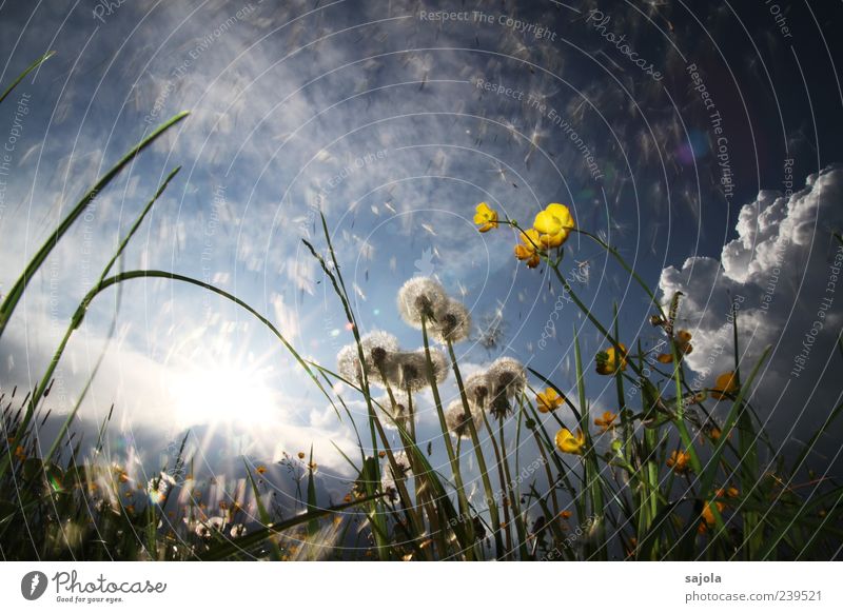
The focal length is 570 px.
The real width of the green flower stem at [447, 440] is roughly 0.3 cm.
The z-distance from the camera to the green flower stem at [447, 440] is 47.4 cm.
